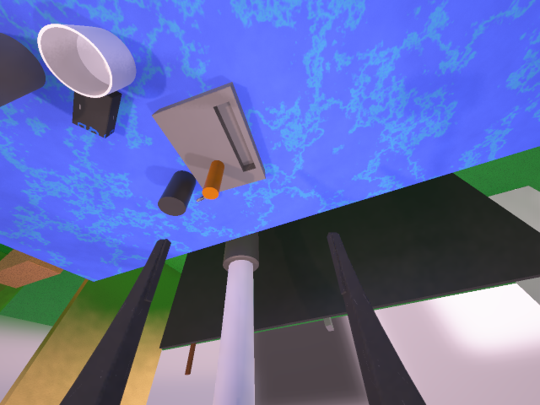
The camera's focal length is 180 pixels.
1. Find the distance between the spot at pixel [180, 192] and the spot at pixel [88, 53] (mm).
165
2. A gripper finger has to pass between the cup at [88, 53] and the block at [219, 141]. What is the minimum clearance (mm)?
34
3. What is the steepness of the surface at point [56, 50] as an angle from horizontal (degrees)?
90
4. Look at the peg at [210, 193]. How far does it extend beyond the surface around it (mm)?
62
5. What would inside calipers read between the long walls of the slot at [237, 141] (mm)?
20
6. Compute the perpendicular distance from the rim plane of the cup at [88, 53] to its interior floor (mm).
41
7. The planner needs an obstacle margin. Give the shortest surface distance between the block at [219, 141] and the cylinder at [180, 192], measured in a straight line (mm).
14
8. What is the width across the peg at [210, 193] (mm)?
19
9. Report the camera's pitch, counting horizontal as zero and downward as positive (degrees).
48
